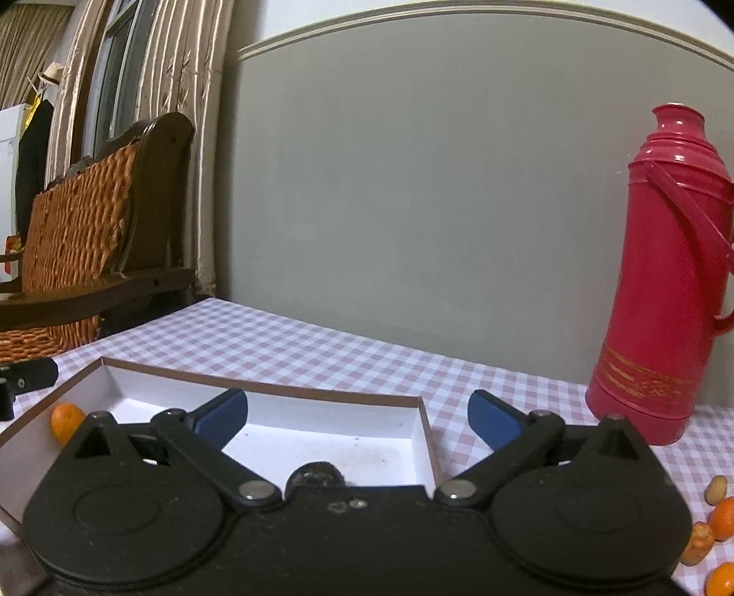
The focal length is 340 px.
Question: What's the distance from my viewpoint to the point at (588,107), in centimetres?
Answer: About 32.3 cm

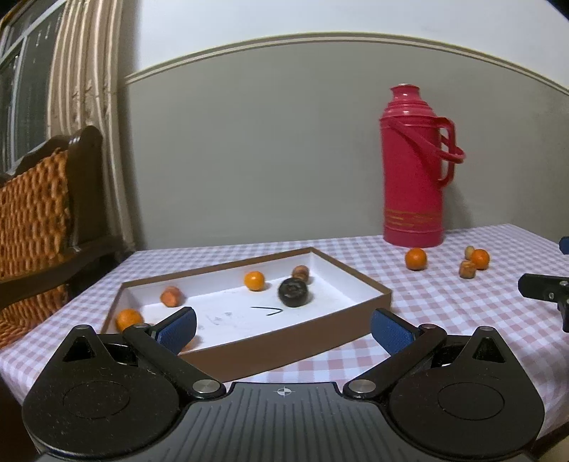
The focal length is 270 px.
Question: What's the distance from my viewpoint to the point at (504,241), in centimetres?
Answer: About 49.2 cm

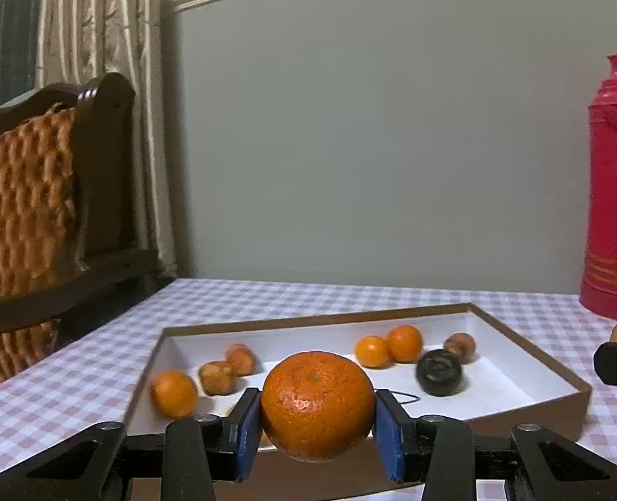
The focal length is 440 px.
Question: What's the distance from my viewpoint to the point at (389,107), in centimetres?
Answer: About 66.5 cm

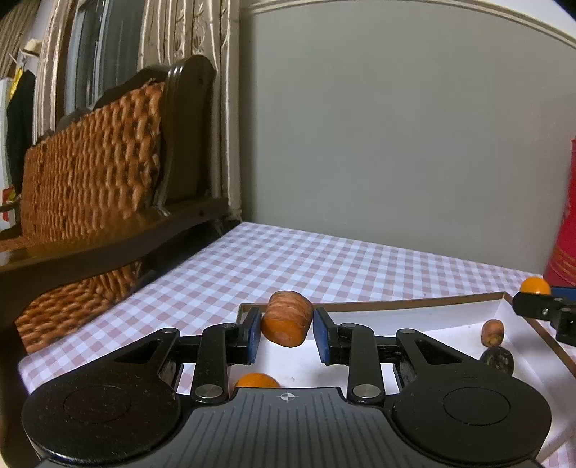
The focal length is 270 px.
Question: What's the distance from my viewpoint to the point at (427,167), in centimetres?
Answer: About 45.6 cm

